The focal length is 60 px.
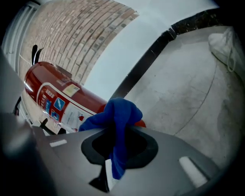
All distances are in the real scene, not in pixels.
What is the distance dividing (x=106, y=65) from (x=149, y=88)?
0.312 metres

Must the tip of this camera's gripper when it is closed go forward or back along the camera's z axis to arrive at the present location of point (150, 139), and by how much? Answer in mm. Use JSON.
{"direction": "back", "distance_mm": 54}

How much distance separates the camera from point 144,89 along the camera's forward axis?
29.1cm

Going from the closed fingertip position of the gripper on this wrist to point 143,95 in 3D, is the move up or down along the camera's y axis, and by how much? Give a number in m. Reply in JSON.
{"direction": "up", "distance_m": 0.056}

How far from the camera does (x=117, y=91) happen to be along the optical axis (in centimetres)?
42.7

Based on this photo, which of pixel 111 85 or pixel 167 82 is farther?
pixel 111 85

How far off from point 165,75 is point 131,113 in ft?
0.751

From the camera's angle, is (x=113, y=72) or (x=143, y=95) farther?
(x=113, y=72)

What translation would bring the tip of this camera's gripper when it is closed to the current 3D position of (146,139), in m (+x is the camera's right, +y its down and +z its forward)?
(0.035, -0.003, -0.052)

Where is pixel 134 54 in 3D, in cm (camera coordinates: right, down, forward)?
(8.5, -27.5, 32.8)

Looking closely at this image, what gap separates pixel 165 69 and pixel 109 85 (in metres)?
0.355

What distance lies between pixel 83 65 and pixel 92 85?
0.179 m

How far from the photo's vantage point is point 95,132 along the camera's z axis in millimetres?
65

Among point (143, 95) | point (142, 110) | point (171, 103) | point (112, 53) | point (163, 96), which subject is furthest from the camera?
point (112, 53)

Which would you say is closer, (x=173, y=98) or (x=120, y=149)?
(x=120, y=149)

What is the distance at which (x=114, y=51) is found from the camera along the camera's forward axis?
329 millimetres

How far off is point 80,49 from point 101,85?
342 mm

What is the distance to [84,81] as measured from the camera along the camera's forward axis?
1.390 feet

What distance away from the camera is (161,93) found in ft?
0.611

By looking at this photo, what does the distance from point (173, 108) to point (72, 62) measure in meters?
0.665

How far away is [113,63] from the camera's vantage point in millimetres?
357

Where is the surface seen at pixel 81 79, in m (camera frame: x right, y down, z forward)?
(-0.332, -0.140, 0.415)

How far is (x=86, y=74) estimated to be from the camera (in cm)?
40.4

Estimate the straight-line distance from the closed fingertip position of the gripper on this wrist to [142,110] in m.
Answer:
0.153

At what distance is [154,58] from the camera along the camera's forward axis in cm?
33.3

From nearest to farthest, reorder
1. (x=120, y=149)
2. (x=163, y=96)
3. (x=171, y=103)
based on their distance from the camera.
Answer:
(x=120, y=149) → (x=171, y=103) → (x=163, y=96)

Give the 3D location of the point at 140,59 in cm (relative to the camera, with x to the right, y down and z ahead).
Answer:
(12.5, -24.9, 33.8)
